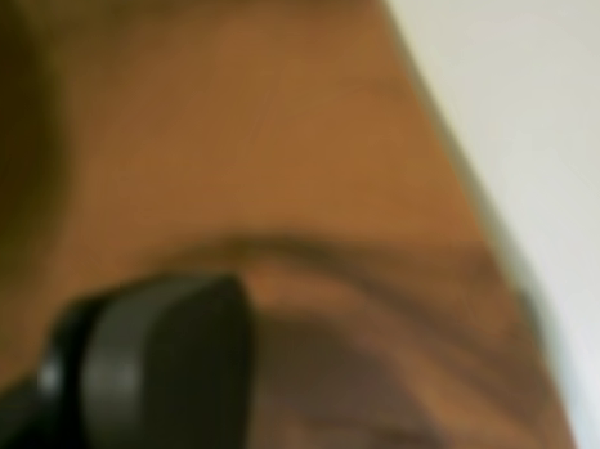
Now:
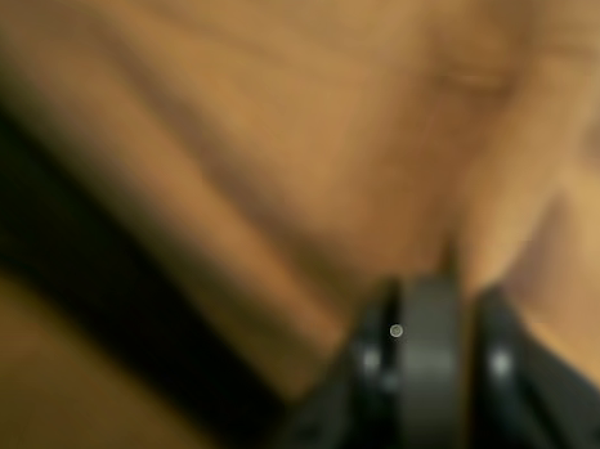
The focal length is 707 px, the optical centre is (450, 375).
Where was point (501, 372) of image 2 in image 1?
moved
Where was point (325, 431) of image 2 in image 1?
on the gripper
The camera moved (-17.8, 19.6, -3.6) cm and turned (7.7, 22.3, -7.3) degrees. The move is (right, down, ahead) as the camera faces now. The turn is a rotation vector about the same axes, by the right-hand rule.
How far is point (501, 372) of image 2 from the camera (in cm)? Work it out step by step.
In image 1: it moved, so can't triangulate
Depth by eye ≈ 9.4 cm
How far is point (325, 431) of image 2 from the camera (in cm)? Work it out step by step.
In image 1: it moves with the camera, so can't triangulate
Depth by eye ≈ 8.4 cm
